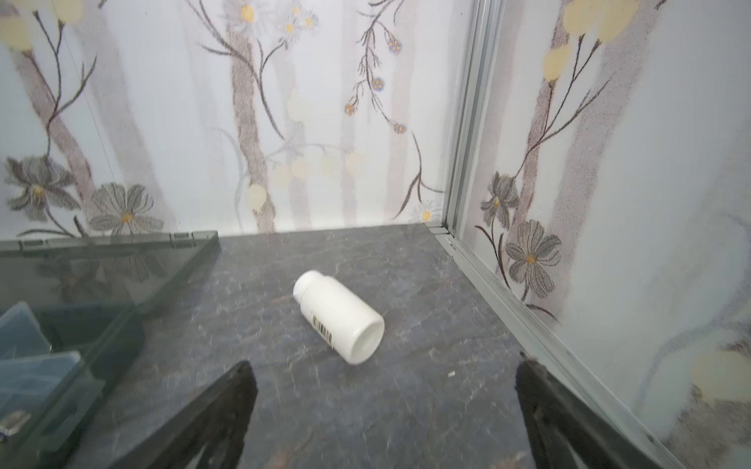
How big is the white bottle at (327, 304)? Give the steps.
Physical span: about 11.6 cm
Edge pixels: (298, 277), (376, 350)
Apparent span = sqrt((376 - 298)^2 + (350 - 277)^2) = 107 px
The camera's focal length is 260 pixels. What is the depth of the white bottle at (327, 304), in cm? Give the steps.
Depth = focal length * physical span / apparent span = 260 * 11.6 / 107 = 28.2 cm
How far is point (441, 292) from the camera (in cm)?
36.7
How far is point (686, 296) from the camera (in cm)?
22.9
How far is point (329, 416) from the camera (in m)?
0.220
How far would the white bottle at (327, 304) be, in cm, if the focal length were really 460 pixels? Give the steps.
Depth = focal length * physical span / apparent span = 460 * 11.6 / 107 = 49.9 cm
